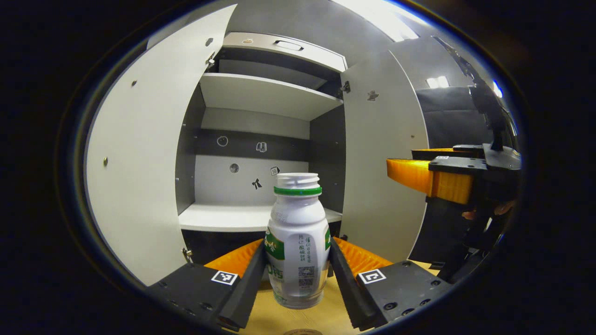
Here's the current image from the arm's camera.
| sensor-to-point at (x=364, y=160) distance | 384 mm |
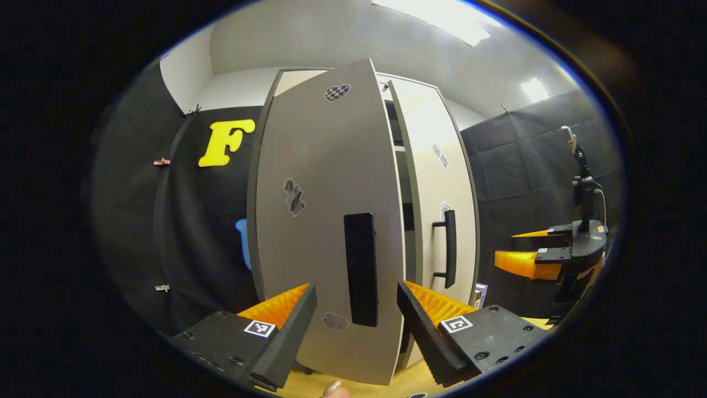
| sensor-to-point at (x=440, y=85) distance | 1415 mm |
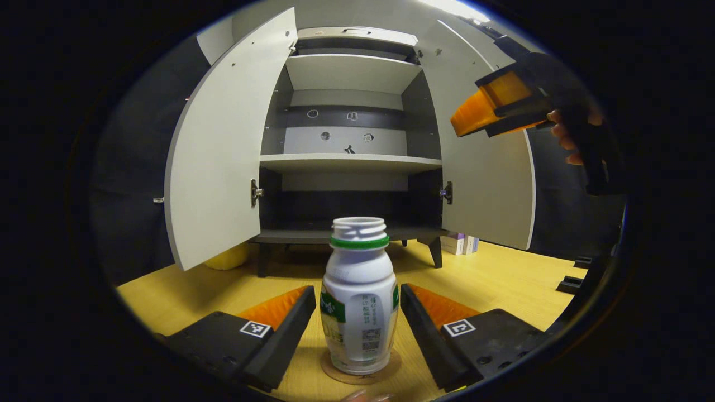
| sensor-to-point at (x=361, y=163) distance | 443 mm |
